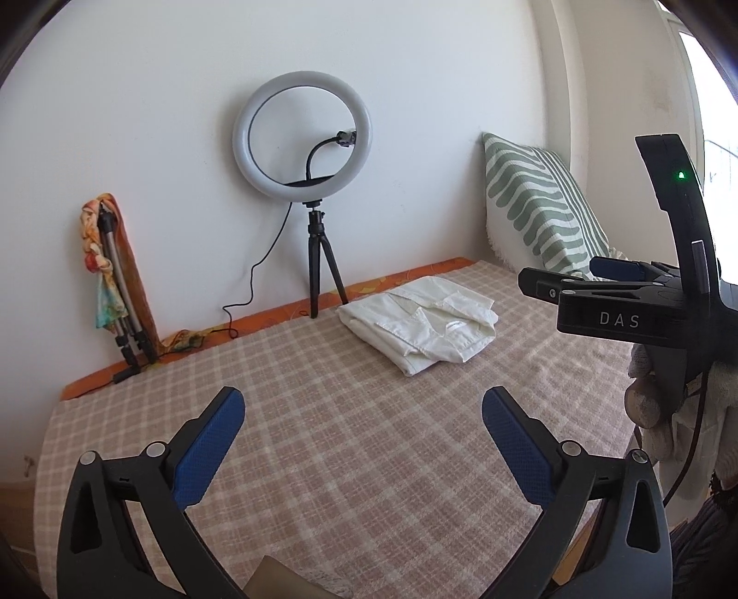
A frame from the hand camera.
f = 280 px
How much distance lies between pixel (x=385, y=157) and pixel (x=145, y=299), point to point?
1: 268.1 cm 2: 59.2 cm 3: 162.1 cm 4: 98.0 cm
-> 2
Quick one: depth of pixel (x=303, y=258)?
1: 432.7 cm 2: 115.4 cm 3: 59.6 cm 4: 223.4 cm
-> 3
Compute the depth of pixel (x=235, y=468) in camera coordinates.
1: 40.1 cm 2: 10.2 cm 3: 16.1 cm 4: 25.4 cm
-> 4
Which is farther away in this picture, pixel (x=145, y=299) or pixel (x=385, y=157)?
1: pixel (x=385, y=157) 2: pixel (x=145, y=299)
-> 1
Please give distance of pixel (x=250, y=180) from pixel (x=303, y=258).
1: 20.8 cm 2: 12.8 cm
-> 1
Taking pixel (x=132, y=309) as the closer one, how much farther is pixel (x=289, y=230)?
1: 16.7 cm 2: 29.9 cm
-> 1
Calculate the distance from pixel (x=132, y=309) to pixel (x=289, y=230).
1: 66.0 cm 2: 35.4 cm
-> 2
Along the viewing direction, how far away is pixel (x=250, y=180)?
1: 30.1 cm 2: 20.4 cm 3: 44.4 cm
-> 3
